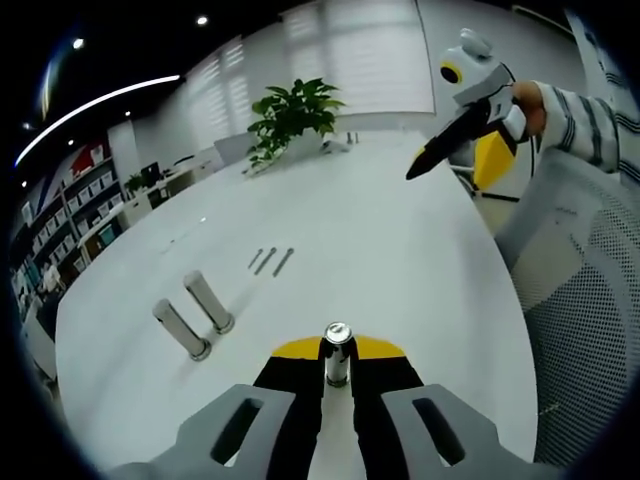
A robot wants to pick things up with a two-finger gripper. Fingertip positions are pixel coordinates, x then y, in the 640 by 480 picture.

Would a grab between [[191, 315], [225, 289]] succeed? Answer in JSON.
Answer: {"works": true}

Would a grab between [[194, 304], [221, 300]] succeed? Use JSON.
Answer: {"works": true}

